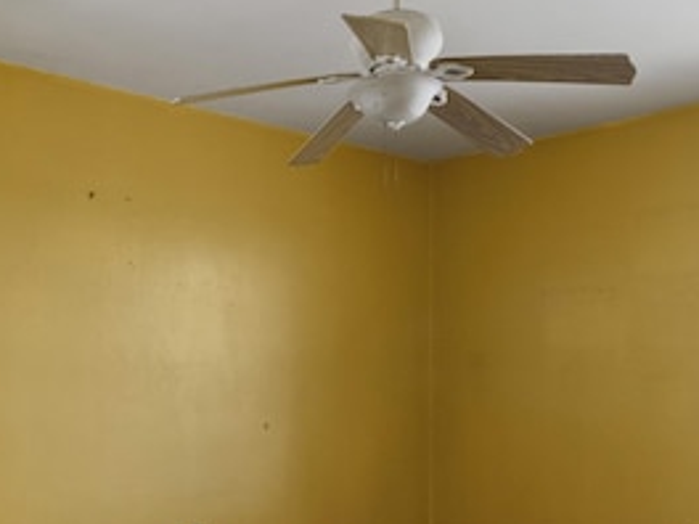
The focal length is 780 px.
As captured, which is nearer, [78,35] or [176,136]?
[78,35]

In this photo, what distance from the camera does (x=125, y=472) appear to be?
12.2 ft

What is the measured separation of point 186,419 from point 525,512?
225 centimetres

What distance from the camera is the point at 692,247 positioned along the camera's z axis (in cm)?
433

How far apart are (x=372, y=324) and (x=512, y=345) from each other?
35.3 inches

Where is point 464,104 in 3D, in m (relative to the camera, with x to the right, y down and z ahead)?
(0.36, -0.49, 2.63)

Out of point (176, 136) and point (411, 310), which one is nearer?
point (176, 136)

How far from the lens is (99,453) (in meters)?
3.64

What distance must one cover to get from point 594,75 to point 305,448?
286cm

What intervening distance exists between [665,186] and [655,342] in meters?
0.84

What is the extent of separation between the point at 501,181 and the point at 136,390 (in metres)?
2.69

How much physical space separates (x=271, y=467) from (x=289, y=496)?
233 millimetres

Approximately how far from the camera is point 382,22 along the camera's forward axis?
2.16 m

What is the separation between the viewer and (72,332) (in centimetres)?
361

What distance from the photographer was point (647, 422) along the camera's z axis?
4.39 meters

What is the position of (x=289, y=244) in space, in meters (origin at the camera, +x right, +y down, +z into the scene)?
(-0.37, -0.08, 4.64)

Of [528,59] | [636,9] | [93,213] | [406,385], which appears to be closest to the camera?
[528,59]

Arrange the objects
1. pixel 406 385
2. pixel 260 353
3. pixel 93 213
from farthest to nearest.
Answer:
pixel 406 385 > pixel 260 353 > pixel 93 213

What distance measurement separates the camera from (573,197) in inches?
190

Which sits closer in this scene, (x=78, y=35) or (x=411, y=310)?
(x=78, y=35)

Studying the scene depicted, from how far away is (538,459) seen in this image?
190 inches

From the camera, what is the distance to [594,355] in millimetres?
4659

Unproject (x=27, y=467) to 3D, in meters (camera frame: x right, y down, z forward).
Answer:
(-1.48, 0.94, 3.37)
